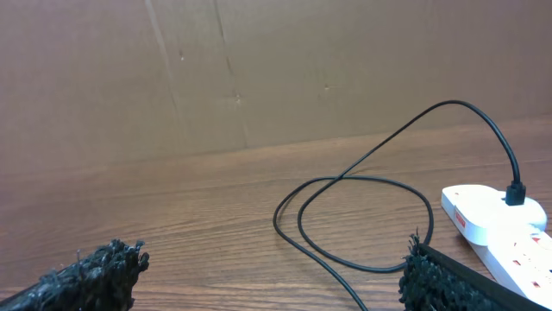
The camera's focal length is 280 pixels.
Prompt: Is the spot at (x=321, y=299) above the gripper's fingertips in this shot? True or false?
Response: false

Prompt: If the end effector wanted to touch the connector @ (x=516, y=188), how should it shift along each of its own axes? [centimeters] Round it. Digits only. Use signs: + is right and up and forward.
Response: [+23, -7, +16]

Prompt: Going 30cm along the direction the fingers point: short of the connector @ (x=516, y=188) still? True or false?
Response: false

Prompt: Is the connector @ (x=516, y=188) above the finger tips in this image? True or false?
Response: true

